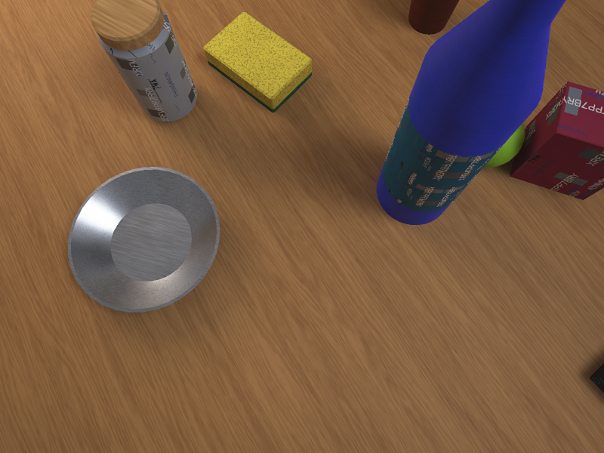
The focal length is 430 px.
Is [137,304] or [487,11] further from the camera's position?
[137,304]

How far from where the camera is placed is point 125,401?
0.387 m

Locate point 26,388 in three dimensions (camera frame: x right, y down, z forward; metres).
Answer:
(-0.252, 0.148, 0.391)

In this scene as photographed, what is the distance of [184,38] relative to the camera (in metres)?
0.511

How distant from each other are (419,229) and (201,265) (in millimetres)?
218

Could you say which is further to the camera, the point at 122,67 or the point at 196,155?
the point at 196,155

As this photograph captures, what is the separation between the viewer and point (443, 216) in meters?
0.438

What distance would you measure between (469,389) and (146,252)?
0.332 m

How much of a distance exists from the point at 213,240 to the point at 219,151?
10.9cm

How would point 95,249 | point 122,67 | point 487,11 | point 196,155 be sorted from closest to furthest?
point 487,11, point 122,67, point 95,249, point 196,155

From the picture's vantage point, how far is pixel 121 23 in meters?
0.359

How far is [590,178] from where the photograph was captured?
15.92 inches

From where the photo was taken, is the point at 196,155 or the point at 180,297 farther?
the point at 196,155

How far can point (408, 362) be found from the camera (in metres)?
0.394

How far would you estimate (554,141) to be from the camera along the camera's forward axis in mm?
376

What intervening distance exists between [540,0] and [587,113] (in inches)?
8.77

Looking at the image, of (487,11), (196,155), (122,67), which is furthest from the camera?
(196,155)

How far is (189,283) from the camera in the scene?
15.69 inches

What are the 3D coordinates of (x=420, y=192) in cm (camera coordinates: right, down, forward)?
(10.0, -2.9, 36.0)

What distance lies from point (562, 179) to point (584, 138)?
0.220 feet

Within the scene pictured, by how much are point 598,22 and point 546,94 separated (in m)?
0.128

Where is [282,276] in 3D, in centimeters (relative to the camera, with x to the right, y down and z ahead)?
(-1.9, 4.9, 42.0)

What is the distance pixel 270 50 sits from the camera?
0.470 metres
